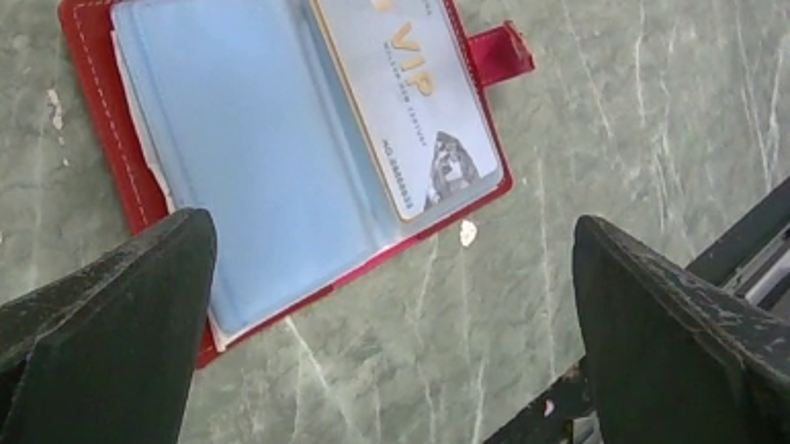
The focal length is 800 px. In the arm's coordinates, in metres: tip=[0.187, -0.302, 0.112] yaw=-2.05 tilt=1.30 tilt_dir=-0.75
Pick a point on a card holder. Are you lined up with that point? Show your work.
Card holder: pixel (230, 68)
Going straight down, the gripper lands at: (154, 288)
Gap right in the picture: about 0.009 m
Gap up in the picture: about 0.063 m
Picture right, in the arm's axes = (cos(yaw), sin(yaw)) = (cos(-2.05), sin(-2.05)) = (-0.461, -0.887)
Picture up, in the arm's axes = (-sin(yaw), cos(yaw)) = (0.887, -0.461)
Move = gap right * picture right + gap up * picture up = 0.009 * (-0.461, -0.887) + 0.063 * (0.887, -0.461) = (0.052, -0.037) m
New position = tip + move = (0.187, -0.302) + (0.052, -0.037) = (0.239, -0.339) m
Length of the move = sqrt(0.052^2 + (-0.037)^2) = 0.064 m
Lined up (within 0.02 m)? 0.064 >= 0.02, so no
